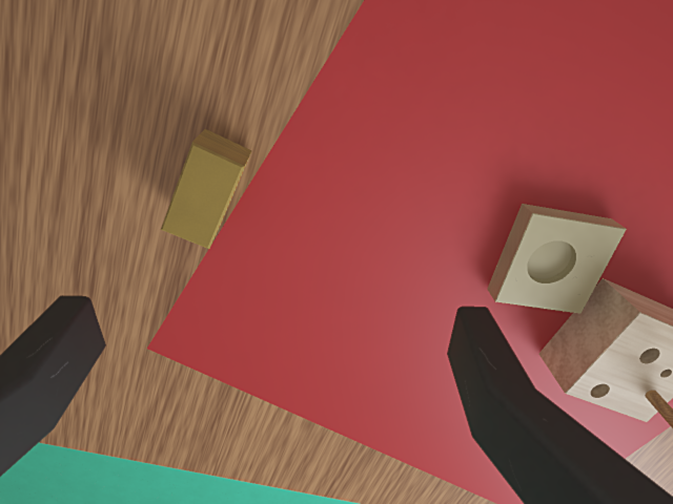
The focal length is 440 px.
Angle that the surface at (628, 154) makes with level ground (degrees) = 0
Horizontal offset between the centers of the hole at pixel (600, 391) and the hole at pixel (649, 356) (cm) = 4.0
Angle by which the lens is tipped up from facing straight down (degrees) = 28
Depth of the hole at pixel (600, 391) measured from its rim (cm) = 0.7
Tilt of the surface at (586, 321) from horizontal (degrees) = 90
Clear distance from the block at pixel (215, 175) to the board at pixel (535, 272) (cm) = 17.6
